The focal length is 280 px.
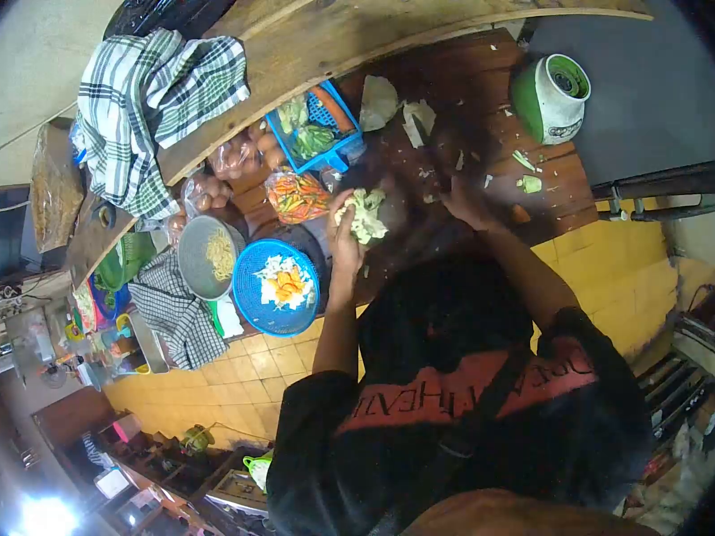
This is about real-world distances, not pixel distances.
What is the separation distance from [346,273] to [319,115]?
0.447 metres

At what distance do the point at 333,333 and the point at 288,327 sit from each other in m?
0.234

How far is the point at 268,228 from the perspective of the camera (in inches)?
27.89

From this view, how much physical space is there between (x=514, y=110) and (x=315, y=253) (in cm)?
62.6

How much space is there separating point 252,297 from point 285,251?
0.482 ft

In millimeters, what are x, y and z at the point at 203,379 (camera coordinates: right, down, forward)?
(-1248, 912, 1867)

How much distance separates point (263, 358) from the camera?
1.668 metres

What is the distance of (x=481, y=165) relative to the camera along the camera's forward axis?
560 millimetres

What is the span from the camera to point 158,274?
0.715m

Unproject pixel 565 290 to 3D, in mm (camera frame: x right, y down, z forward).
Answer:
(322, 35, 337)

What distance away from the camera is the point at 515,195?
1.807 ft

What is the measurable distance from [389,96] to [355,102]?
0.120 m

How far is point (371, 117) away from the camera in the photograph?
0.547 meters

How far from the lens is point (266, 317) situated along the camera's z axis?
0.660 metres

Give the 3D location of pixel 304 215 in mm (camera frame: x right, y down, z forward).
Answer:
(-124, -124, 632)

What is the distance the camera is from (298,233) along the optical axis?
696 millimetres

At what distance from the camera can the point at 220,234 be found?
715mm

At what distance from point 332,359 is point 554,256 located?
131.9cm
